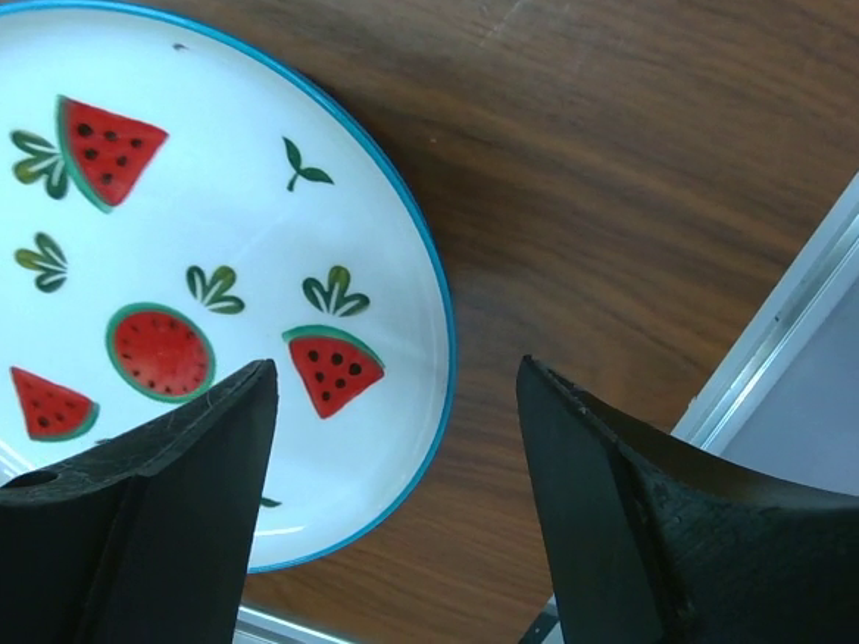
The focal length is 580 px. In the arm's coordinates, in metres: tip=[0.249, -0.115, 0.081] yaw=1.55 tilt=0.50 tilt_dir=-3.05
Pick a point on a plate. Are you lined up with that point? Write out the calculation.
Plate: pixel (155, 210)
Going straight down, the gripper lands at: (403, 313)
Error right in the image ≈ -0.080 m
Error up in the image ≈ 0.031 m
Image right, in the arm's axes = (cos(yaw), sin(yaw)) = (cos(1.55), sin(1.55)) = (0.021, 1.000)
Image up, in the arm's axes = (-sin(yaw), cos(yaw)) = (-1.000, 0.021)
Move = error right × image right + error up × image up = -0.080 × (0.021, 1.000) + 0.031 × (-1.000, 0.021) = (-0.033, -0.079) m
Target = tip + move = (0.249, -0.115) + (-0.033, -0.079) = (0.216, -0.194) m
Length of the move = √((-0.033)² + (-0.079)²) = 0.086 m
Lined up (within 0.02 m)? 0.086 ≥ 0.02, so no
